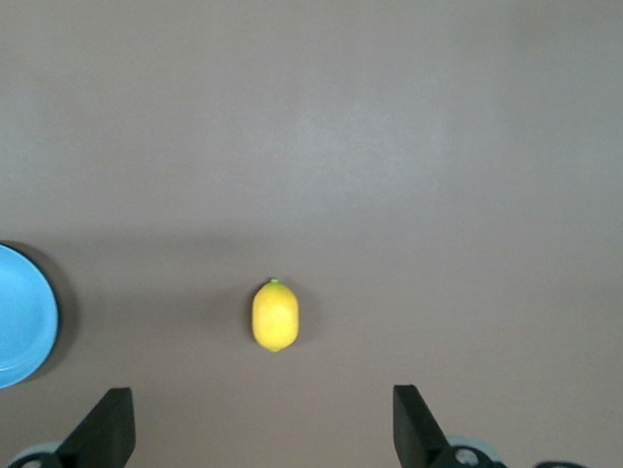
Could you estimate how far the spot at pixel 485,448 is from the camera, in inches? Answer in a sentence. From the viewpoint of this photo, the spot at pixel 485,448 is 25.6 inches away.
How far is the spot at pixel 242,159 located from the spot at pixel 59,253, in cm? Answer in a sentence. Between the spot at pixel 242,159 and the spot at pixel 59,253, the distance is 27.5 centimeters.
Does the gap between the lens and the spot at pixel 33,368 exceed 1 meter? no
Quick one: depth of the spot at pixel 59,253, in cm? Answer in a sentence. The z-distance from the camera to the spot at pixel 59,253 is 57.3 centimeters.
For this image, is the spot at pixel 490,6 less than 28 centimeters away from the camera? no
